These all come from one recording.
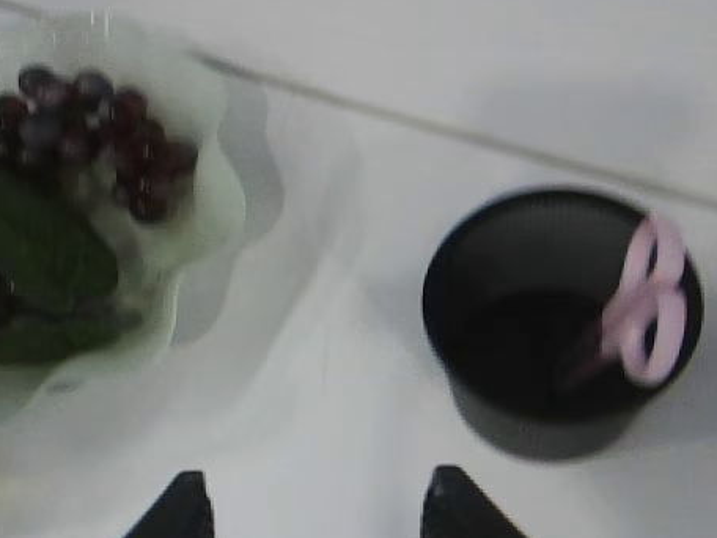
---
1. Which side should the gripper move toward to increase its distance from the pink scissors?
Left.
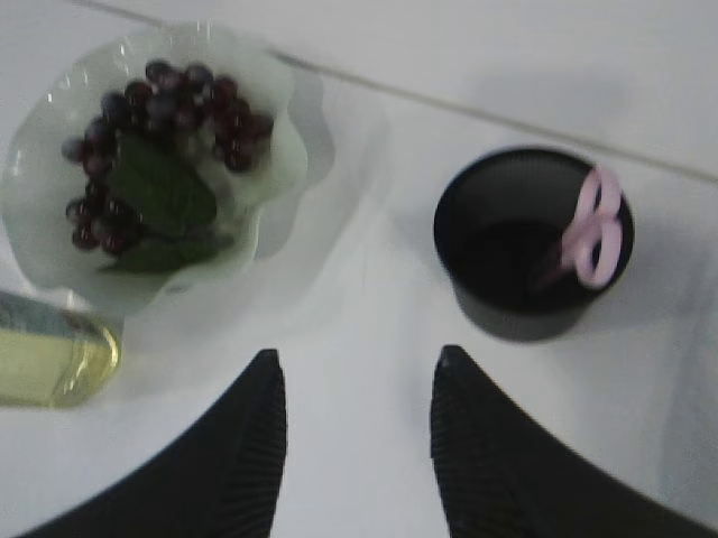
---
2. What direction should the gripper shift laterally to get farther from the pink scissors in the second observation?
Left.
